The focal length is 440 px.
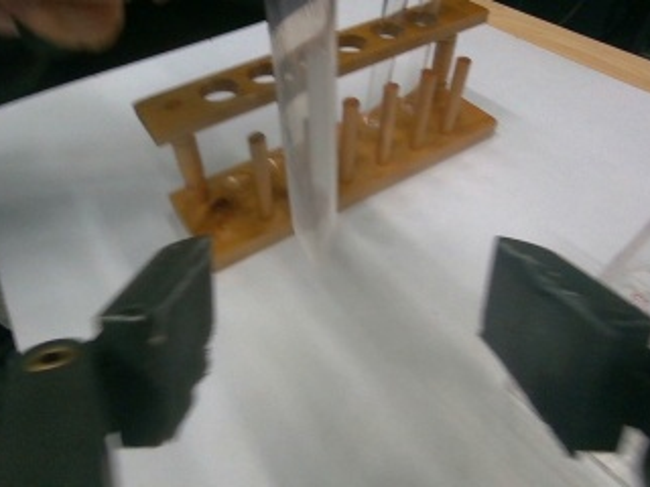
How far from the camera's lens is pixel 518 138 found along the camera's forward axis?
1.139 feet

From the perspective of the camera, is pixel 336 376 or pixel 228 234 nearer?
pixel 336 376

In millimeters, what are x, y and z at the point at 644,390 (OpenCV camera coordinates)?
(49, 23, 70)

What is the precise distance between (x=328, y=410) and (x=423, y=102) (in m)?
0.20

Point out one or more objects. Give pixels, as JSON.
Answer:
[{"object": "clear tube", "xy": [307, 112]}]

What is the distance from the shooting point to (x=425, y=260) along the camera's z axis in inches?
10.64

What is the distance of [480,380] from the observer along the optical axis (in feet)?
0.72

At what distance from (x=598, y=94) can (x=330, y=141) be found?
1.199 feet

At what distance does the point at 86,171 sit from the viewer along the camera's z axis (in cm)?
32.7

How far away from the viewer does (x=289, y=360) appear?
8.98 inches

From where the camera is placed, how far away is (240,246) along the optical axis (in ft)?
0.85

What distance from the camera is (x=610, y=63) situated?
45.8cm

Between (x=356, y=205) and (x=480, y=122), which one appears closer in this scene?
(x=356, y=205)

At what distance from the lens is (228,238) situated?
26.3 cm

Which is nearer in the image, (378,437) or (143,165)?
(378,437)

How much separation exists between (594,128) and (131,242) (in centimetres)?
35.7

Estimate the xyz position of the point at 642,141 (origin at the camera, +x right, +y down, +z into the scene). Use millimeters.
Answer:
(241, -78, 343)

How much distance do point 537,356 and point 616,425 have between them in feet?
0.05
